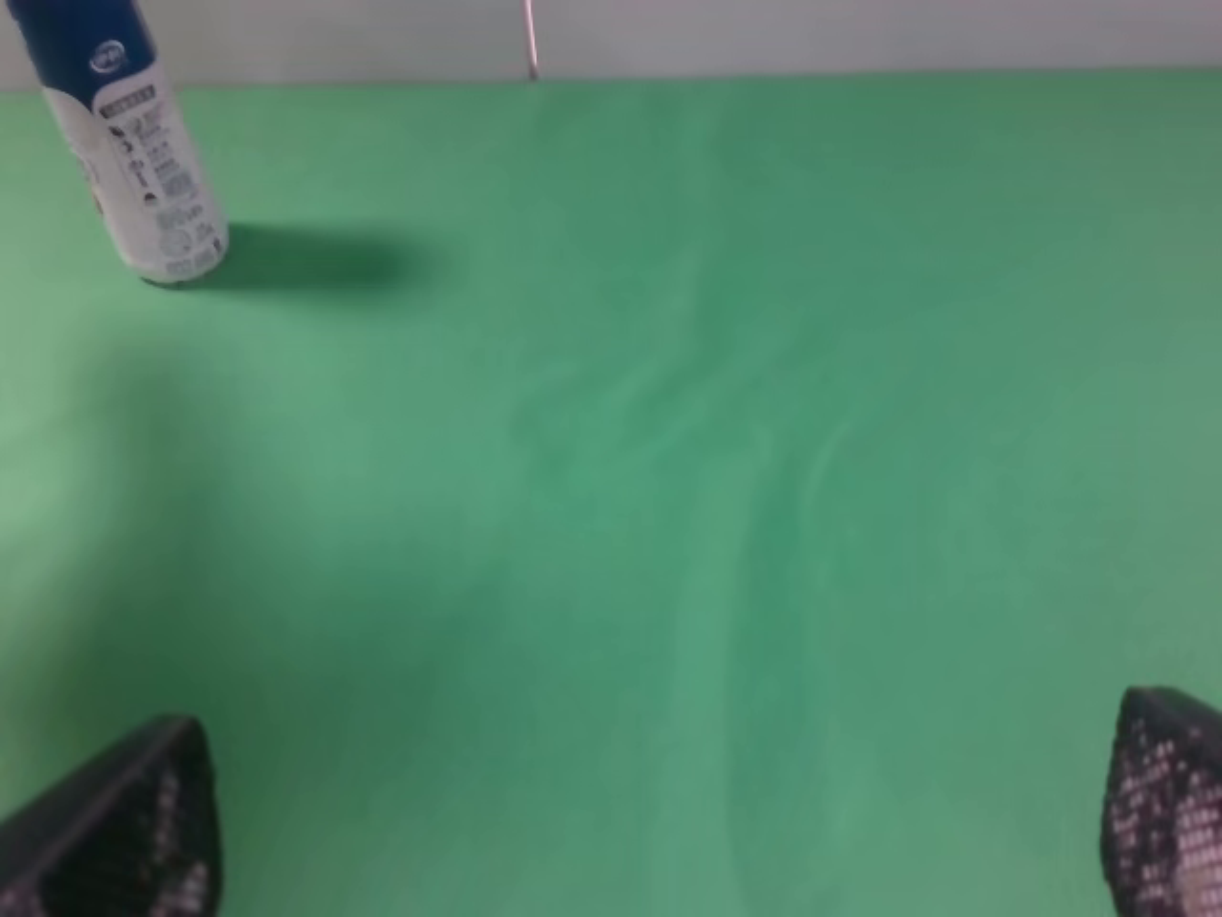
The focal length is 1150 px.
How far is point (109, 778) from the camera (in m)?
0.107
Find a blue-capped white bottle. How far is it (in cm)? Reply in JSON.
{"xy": [107, 90], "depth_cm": 46.8}
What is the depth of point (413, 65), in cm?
64.9
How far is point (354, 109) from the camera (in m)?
0.640
